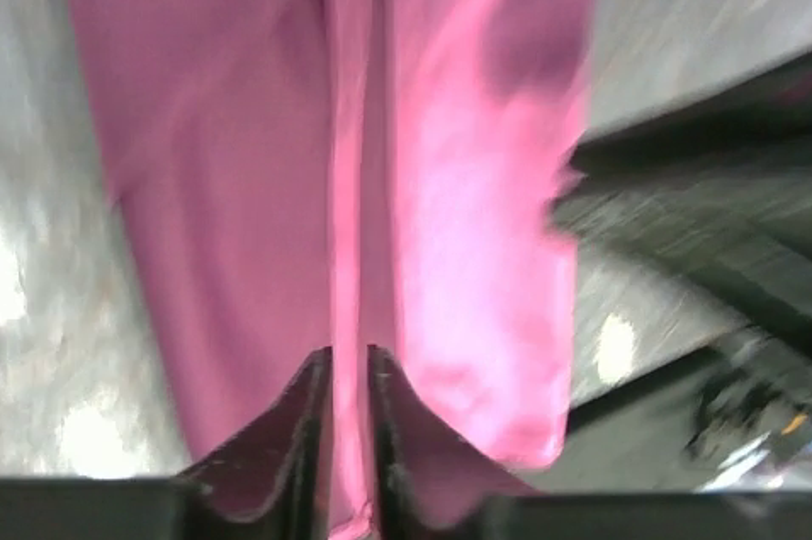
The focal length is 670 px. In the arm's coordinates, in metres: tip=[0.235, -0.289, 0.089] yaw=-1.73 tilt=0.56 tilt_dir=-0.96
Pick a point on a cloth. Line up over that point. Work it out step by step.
Cloth: pixel (228, 126)
Where the gripper would land: (258, 241)
Gap right in the picture ≈ -0.006 m
Gap up in the picture ≈ 0.037 m
Picture right, in the arm's axes = (cos(yaw), sin(yaw)) = (cos(-1.73), sin(-1.73)) = (-0.159, -0.987)
Picture up, in the arm's axes = (-sin(yaw), cos(yaw)) = (0.987, -0.159)
Move = gap right × picture right + gap up × picture up = -0.006 × (-0.159, -0.987) + 0.037 × (0.987, -0.159) = (0.037, 0.000) m
Target = tip + move = (0.235, -0.289) + (0.037, 0.000) = (0.272, -0.289) m
Length of the move = √(0.037² + 0.000²) = 0.037 m
Lined up already (within 0.02 m)? 0.037 ≥ 0.02, so no
